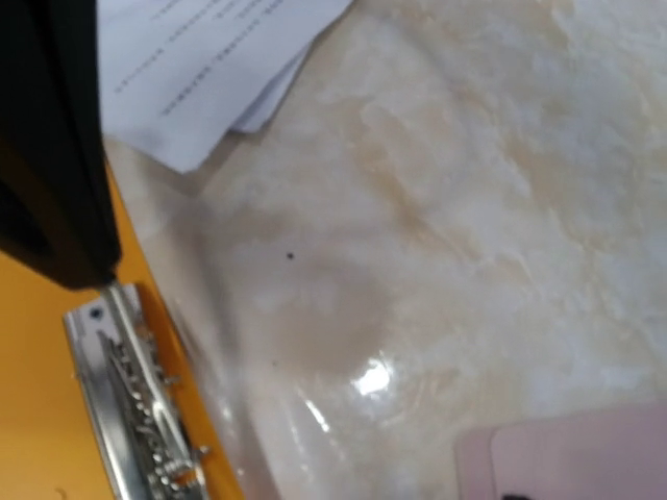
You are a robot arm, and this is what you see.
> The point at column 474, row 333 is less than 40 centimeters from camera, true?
Yes
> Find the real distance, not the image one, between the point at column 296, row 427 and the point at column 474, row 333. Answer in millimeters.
63 millimeters
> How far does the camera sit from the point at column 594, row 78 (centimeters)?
20.7 centimeters
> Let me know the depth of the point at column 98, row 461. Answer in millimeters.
146 millimeters
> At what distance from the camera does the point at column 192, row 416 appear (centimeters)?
15.0 centimeters
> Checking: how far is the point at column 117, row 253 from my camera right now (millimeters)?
127 millimeters
